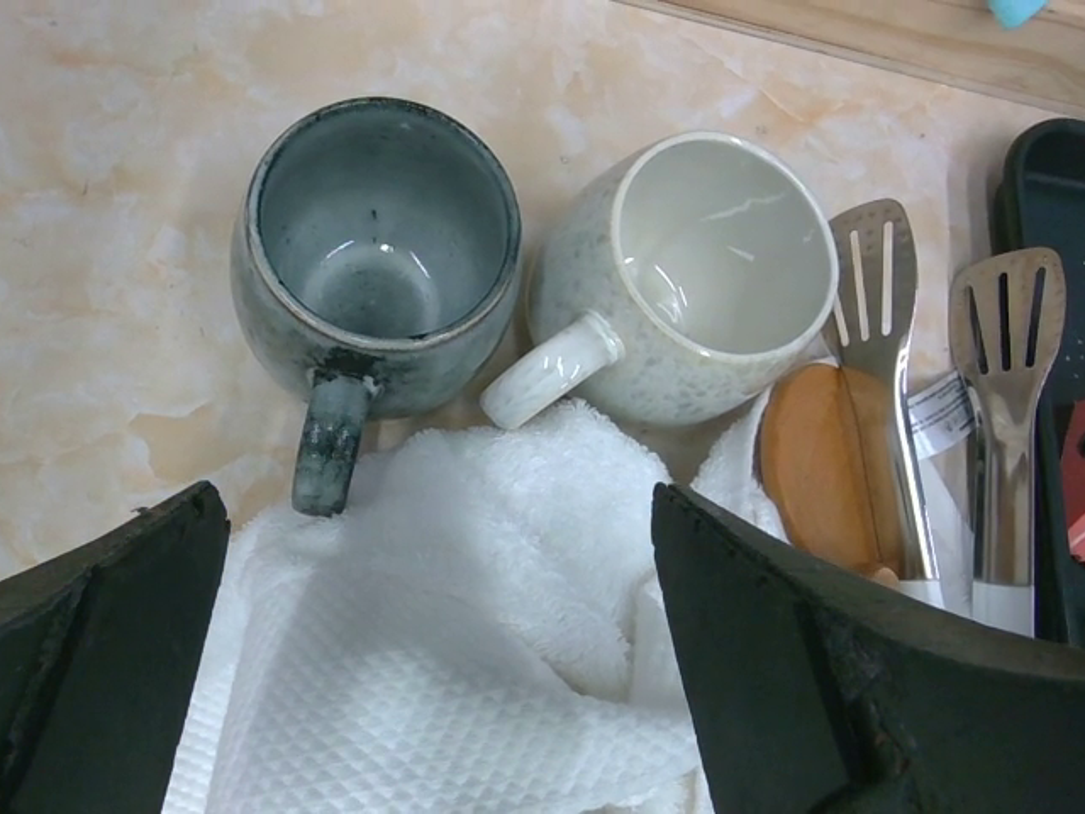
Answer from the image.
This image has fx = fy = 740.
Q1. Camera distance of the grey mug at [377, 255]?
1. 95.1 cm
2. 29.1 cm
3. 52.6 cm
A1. 2.

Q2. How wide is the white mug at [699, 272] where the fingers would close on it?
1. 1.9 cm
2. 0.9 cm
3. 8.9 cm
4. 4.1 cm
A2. 3.

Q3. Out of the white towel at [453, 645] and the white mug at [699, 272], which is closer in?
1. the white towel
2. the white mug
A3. 1.

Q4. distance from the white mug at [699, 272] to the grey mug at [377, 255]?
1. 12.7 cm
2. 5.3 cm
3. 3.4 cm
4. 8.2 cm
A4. 1.

